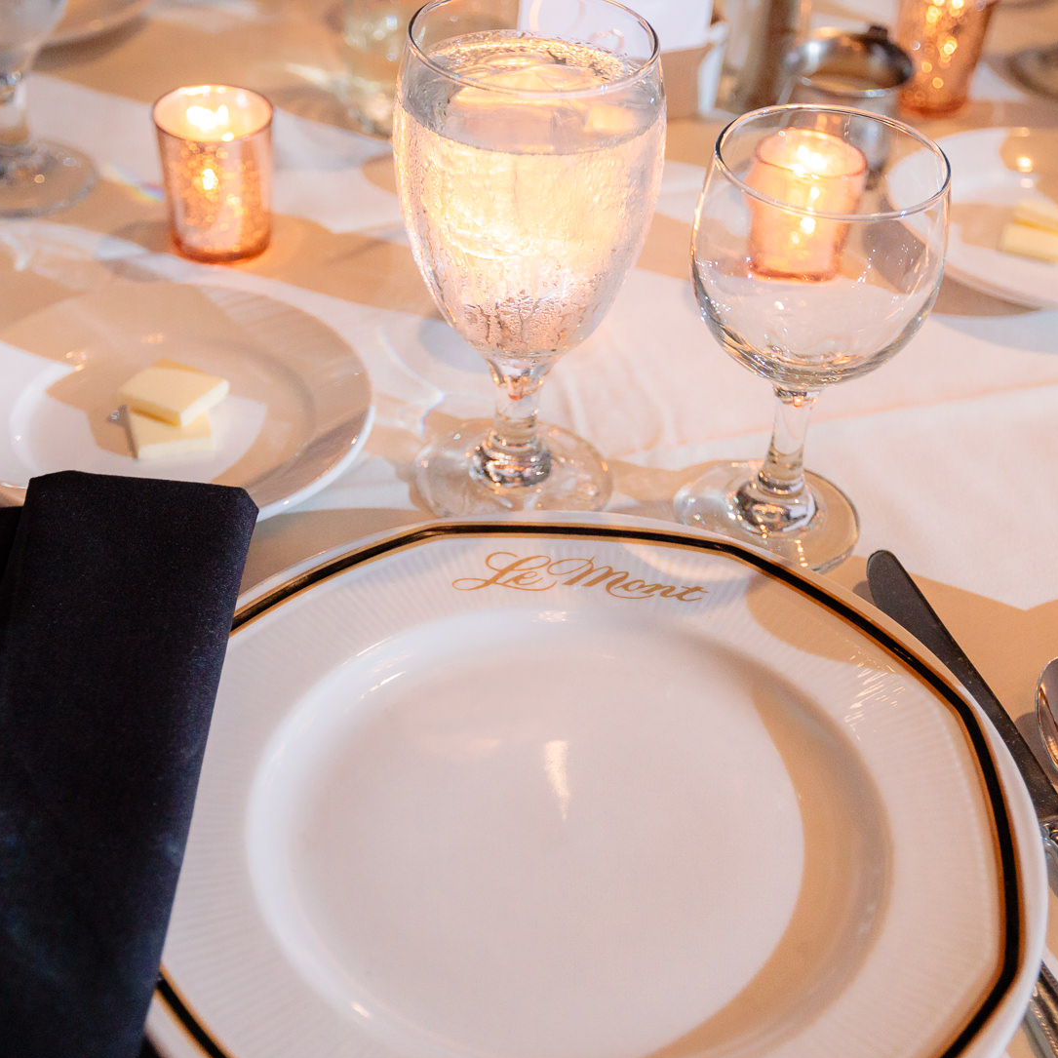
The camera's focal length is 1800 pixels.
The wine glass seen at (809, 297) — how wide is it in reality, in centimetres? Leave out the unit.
8

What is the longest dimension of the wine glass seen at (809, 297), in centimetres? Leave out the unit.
16

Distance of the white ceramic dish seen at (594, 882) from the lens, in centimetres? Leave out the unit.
54

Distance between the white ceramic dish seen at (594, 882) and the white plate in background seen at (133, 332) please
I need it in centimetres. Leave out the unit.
34

